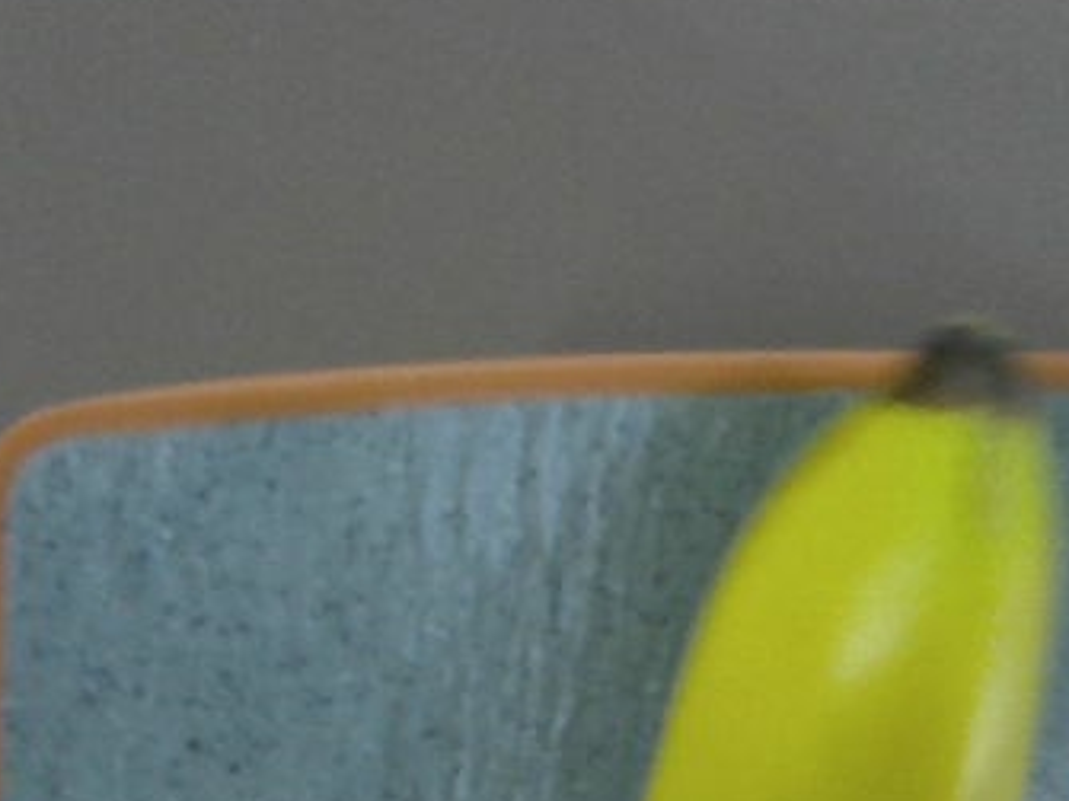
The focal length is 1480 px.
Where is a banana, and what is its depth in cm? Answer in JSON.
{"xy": [844, 757], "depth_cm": 13.3}
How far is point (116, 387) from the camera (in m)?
0.203
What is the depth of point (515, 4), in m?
0.211
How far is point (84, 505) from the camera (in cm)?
13.9
